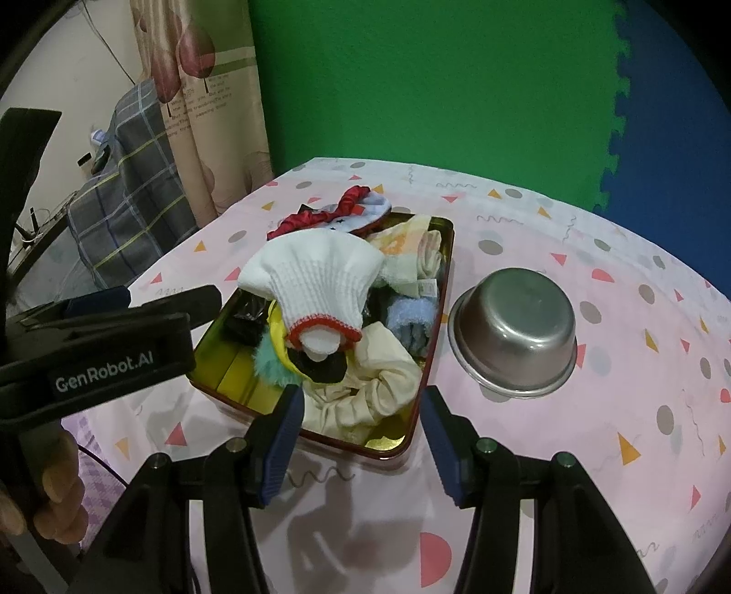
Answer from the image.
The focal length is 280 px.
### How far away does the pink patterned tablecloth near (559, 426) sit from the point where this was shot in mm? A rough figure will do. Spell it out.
one hundred sixty-eight millimetres

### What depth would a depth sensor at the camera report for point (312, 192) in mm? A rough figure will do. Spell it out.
four hundred sixty-three millimetres

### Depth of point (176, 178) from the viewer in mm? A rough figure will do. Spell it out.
six hundred forty millimetres

